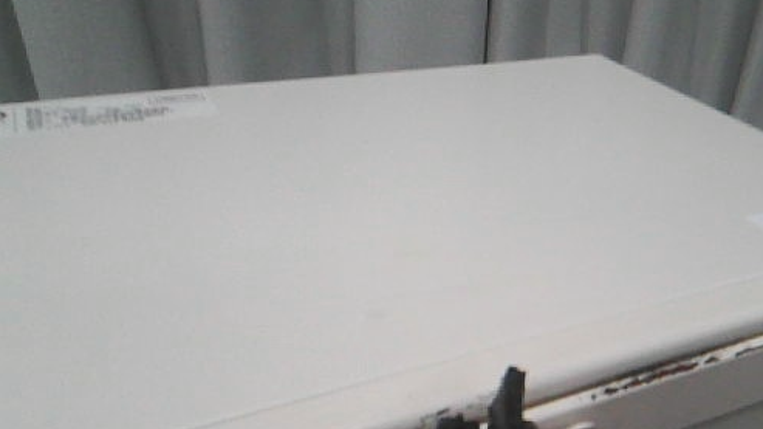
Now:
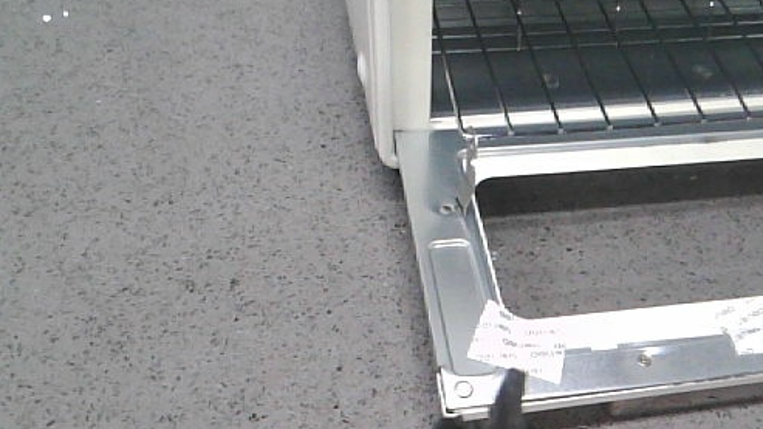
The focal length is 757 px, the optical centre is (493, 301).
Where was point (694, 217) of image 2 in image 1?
out of view
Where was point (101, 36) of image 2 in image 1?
out of view
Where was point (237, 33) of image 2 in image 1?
out of view
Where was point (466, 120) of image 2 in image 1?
out of view
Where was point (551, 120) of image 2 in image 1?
out of view
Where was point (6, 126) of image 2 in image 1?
out of view
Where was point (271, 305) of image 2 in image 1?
out of view
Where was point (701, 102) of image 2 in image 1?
out of view
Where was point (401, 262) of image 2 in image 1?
out of view
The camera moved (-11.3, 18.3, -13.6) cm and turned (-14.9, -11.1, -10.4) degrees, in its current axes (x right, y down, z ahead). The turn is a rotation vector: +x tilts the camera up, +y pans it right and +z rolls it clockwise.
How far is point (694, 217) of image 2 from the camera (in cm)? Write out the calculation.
In image 1: out of view, so can't triangulate
Depth by eye ≈ 41.1 cm
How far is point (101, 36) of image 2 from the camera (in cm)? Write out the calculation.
In image 1: out of view, so can't triangulate
Depth by eye ≈ 48.0 cm
